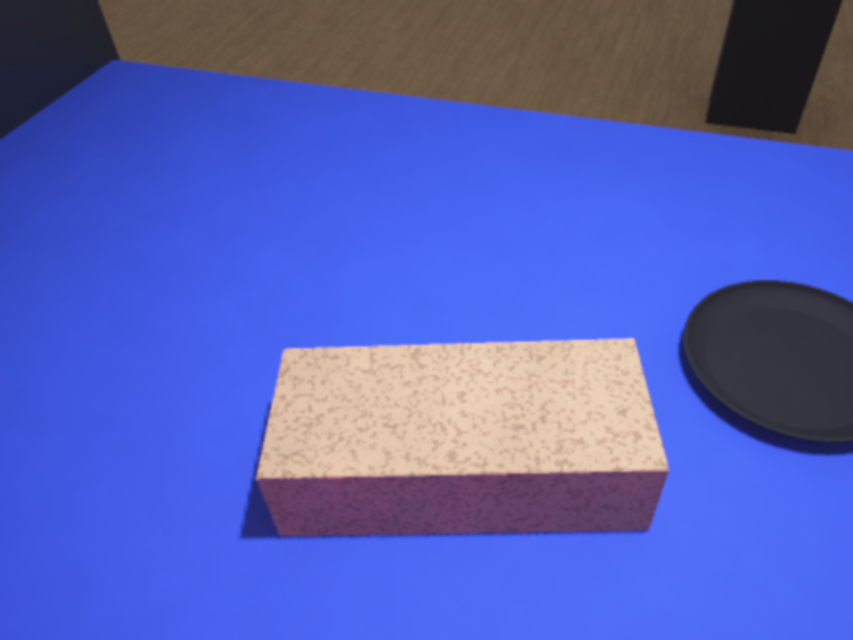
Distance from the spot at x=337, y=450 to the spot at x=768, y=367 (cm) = 31.6 centimeters
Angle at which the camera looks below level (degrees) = 45°
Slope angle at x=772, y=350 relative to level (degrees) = 0°
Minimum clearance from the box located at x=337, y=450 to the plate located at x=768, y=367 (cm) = 5.2 centimeters
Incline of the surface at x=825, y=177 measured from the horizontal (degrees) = 0°
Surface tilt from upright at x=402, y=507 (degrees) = 0°
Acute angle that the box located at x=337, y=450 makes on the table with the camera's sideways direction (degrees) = 1°
